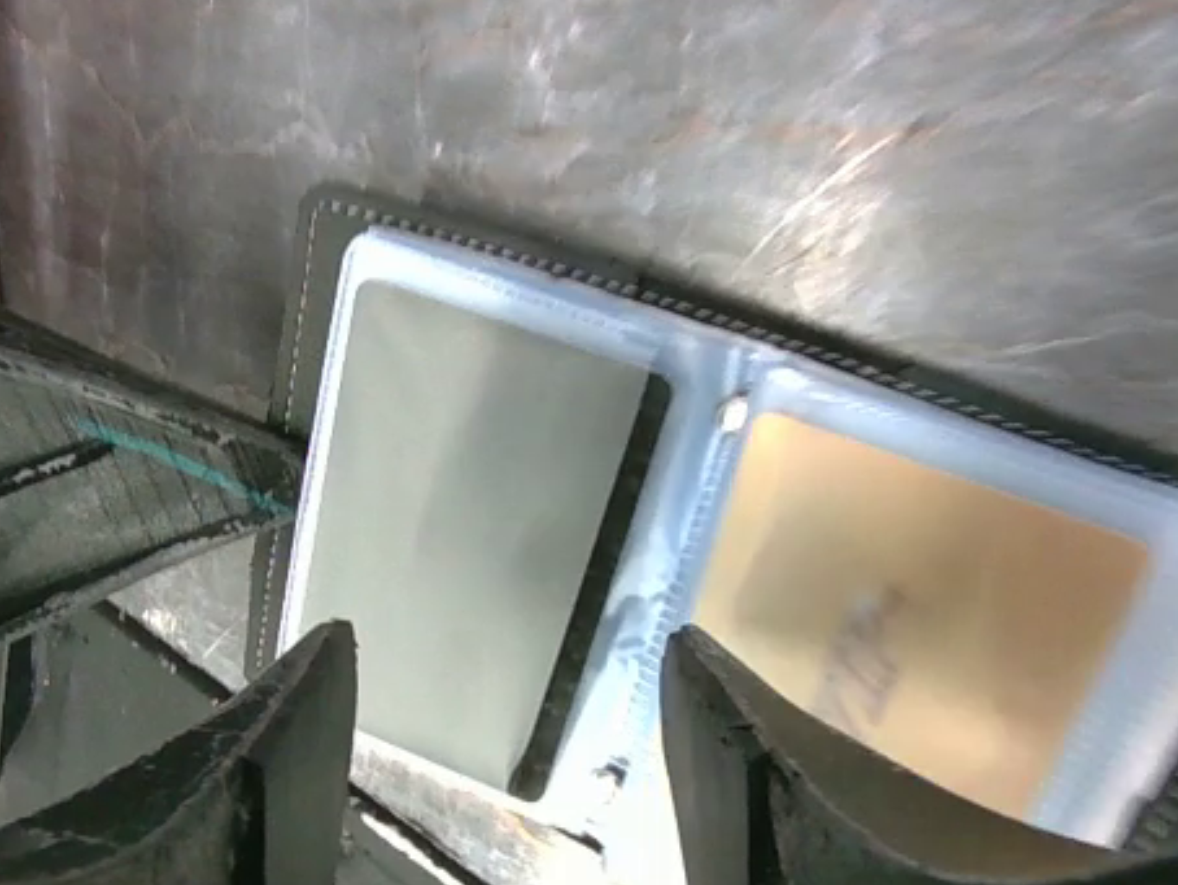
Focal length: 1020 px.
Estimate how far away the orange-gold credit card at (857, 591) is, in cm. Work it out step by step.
Actual size ≈ 5.5 cm
Edges: (717, 535), (1090, 685)
Apparent size = √((1090 − 717)² + (685 − 535)²) = 402 px
Distance from the camera = focal length × actual size / apparent size = 1020 × 5.5 / 402 = 14.0 cm
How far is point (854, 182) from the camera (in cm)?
14.6
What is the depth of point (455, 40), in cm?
17.5
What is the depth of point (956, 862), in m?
0.067
